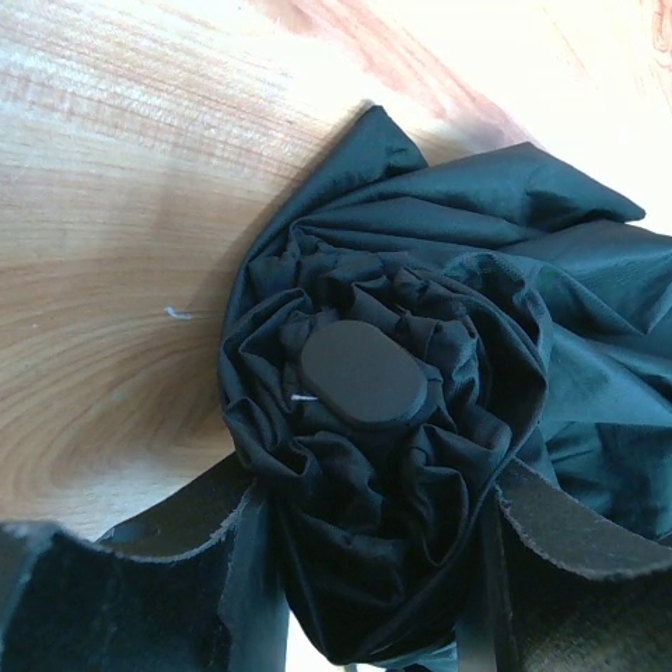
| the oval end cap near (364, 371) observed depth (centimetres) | 10.5 |
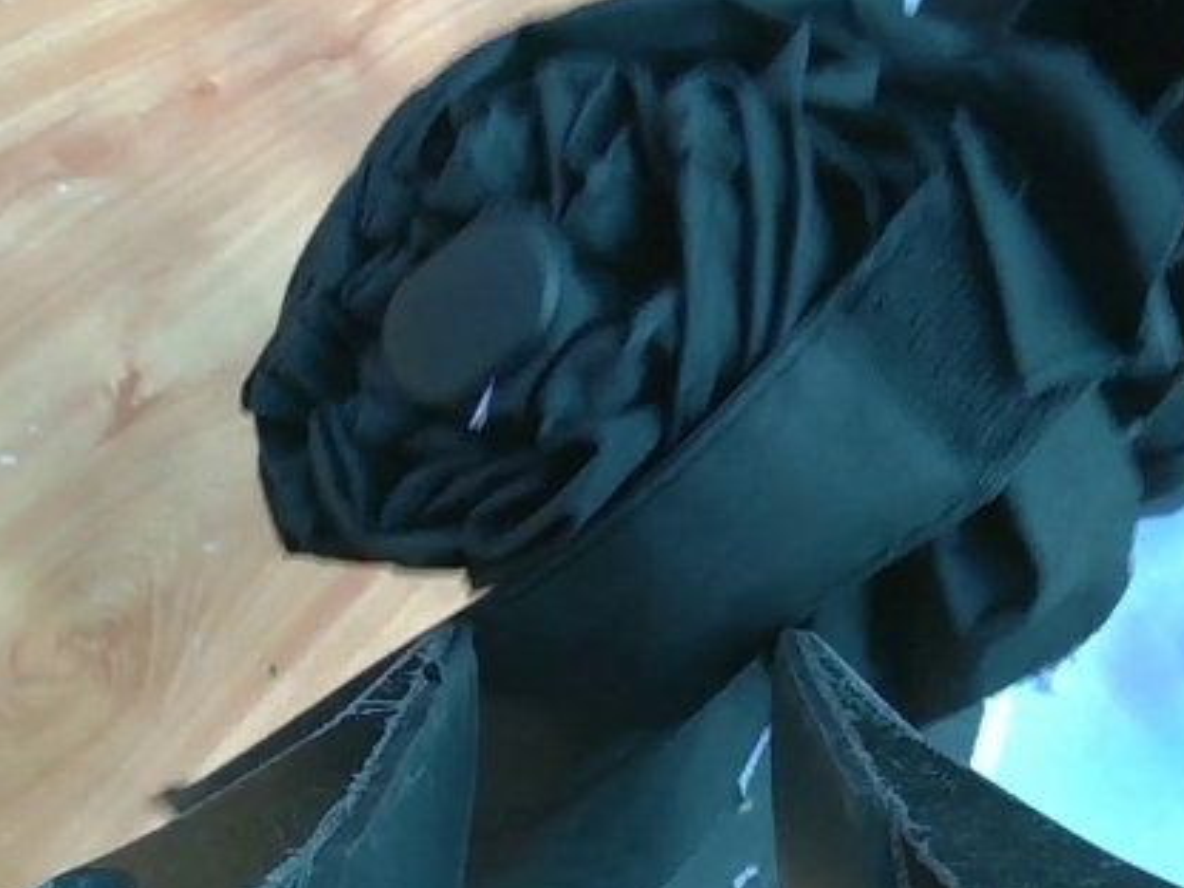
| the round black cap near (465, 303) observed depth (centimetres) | 13.0 |
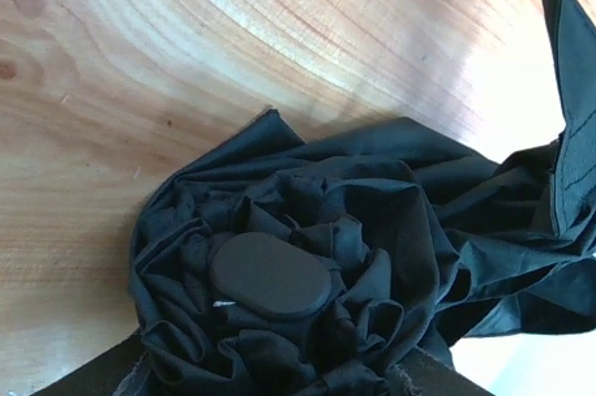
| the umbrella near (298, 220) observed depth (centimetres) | 12.9 |
